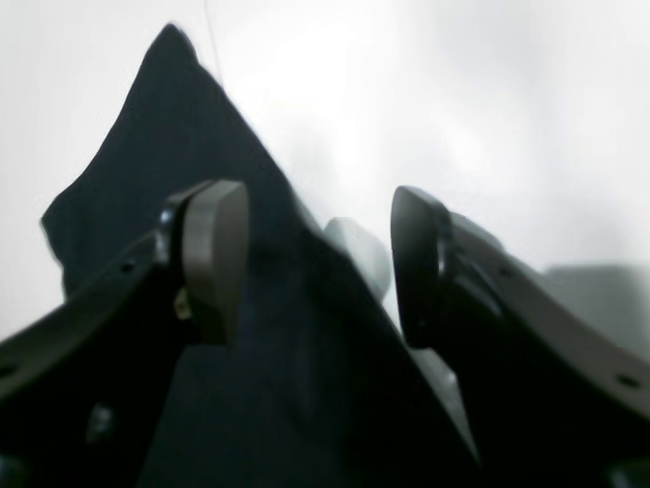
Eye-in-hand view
I want to know how far the point at x=240, y=394 is from the camera. Answer in a sentence.
Answer:
I'd estimate 18.4 centimetres.
How much farther away does the point at x=293, y=263 sit than the point at x=532, y=171? Tell me briefly.
Answer:
4.2 centimetres.
Estimate the distance from the camera to the point at x=403, y=145. Tell me briefly.
Answer:
Close to 14.8 centimetres.
how far is the point at x=253, y=459 from the point at x=293, y=263 in real life
Tell me briefly.
Answer:
Estimated: 10.0 centimetres.
From where this photo was taken, how far away is the point at x=326, y=120? Tell me briefly.
Answer:
16.5 centimetres, roughly.
Distance from the point at x=326, y=120 to the point at x=403, y=145? Tell me briefly.
Answer:
roughly 3.8 centimetres
At what distance from the camera does the point at x=577, y=287 appear? Answer in a sentence.
Answer:
The camera is 12.0 centimetres from the point at x=577, y=287.
